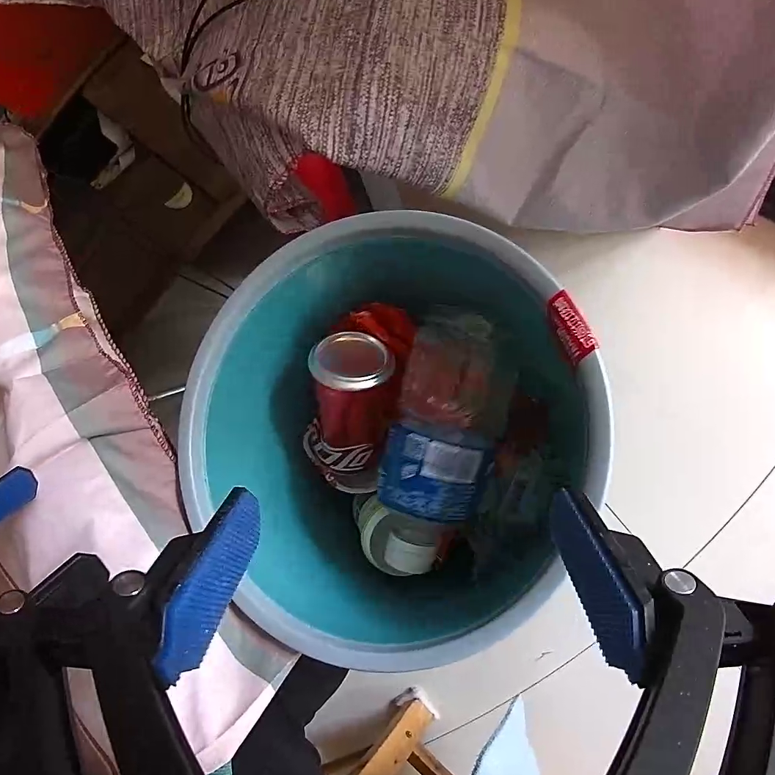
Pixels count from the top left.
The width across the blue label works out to 58 mm.
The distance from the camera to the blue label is 241 mm.
